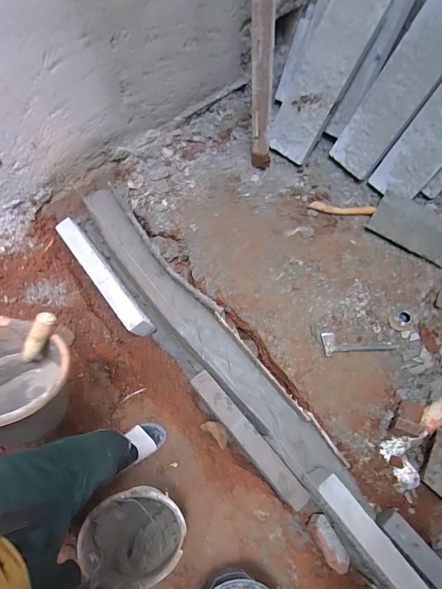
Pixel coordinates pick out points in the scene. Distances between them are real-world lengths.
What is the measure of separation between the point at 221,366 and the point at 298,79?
121.5 centimetres

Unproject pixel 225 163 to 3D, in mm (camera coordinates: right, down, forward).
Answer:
(21, -578, 1586)

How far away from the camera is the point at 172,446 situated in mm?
1115

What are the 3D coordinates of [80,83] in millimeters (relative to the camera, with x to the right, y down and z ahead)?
(-483, -708, 1245)

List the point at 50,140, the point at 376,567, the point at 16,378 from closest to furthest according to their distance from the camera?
the point at 16,378 < the point at 376,567 < the point at 50,140

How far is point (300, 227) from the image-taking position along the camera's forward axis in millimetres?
1474

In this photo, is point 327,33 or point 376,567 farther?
point 327,33

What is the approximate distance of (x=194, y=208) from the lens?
152.6cm

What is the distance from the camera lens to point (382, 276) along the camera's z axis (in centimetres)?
136.5

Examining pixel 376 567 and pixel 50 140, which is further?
pixel 50 140

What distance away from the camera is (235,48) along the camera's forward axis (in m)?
1.556

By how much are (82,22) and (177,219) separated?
2.164 ft

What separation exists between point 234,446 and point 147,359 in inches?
20.41

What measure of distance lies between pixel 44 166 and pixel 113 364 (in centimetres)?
81.7

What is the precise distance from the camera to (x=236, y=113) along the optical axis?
5.557ft

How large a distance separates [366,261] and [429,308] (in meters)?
0.310

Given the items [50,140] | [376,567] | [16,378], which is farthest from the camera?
[50,140]

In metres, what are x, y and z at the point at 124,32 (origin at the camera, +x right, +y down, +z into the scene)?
(-0.321, -0.858, 1.235)

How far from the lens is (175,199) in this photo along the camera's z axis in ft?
4.988

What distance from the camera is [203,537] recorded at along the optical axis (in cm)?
99.9

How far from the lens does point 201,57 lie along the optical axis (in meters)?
1.477

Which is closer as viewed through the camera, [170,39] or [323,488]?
[323,488]

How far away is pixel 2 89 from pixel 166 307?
848 millimetres
